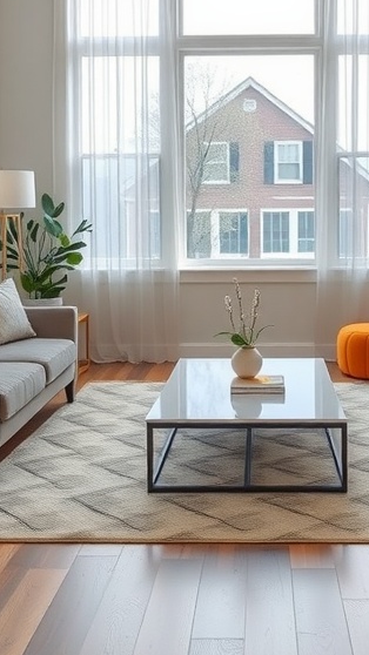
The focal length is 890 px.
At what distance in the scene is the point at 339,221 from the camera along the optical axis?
6666 millimetres

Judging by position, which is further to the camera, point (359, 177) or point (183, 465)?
point (359, 177)

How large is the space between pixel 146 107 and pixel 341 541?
4.26m

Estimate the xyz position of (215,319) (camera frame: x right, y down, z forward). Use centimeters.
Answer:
(24, -6, 688)

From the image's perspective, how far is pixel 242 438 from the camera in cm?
462

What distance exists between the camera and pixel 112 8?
6.58m

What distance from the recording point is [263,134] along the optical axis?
681 centimetres

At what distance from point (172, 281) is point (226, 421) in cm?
320

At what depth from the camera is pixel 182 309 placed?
6870mm

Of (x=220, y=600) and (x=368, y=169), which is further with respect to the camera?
(x=368, y=169)

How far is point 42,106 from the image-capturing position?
677 cm

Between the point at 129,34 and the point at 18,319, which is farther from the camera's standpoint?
the point at 129,34

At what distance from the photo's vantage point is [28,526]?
346 cm

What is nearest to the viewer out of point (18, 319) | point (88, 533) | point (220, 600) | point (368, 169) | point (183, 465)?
point (220, 600)

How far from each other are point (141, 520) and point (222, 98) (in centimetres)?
419

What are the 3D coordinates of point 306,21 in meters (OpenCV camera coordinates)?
(0.93, -2.35, 6.65)

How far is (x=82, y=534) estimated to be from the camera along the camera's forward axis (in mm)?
3342

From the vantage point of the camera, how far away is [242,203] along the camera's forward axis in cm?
688

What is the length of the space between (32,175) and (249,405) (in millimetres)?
2758

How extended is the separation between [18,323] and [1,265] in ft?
3.50

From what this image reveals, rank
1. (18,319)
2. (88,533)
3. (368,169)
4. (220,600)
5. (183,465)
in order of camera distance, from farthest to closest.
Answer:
(368,169), (18,319), (183,465), (88,533), (220,600)

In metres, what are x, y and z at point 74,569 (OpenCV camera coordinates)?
(-0.36, 0.79, 3.06)

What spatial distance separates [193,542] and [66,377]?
2.23 m
